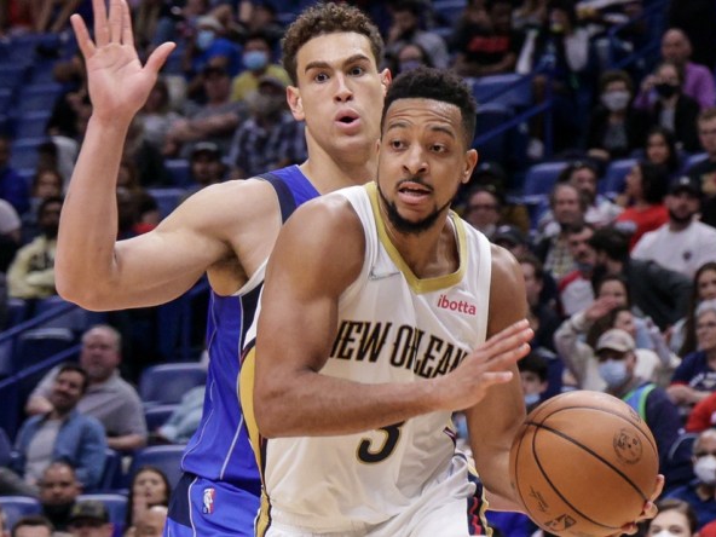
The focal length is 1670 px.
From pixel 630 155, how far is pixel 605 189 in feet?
1.80

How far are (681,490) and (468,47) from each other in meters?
6.74

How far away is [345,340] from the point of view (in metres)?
4.39

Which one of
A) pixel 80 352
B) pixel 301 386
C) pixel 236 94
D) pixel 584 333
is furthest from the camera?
pixel 236 94

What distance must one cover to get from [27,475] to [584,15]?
6.86 meters

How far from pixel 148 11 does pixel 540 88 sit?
506 cm

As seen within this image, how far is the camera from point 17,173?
602 inches

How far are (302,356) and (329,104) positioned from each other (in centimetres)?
127

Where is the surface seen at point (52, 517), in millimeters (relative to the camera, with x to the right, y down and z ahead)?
(-1865, 1518, 10204)

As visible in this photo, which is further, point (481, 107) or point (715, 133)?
point (481, 107)

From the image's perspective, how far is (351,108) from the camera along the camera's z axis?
5.22 metres

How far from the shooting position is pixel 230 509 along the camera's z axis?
4871 mm

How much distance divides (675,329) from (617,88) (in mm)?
3222

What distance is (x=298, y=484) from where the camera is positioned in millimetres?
4482

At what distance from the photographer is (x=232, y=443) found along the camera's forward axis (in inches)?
193

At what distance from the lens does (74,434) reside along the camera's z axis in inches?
429

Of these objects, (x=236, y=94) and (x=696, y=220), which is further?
(x=236, y=94)

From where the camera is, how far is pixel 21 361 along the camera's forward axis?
13.1 meters

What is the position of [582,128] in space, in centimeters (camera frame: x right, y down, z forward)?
(198, -123, 1473)

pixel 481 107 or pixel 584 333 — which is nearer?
pixel 584 333

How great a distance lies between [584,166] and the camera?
1253 cm

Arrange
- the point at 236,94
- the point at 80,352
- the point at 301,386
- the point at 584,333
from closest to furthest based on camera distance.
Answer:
the point at 301,386, the point at 584,333, the point at 80,352, the point at 236,94

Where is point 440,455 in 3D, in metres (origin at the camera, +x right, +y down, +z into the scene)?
(0.23, 0.52, 4.63)
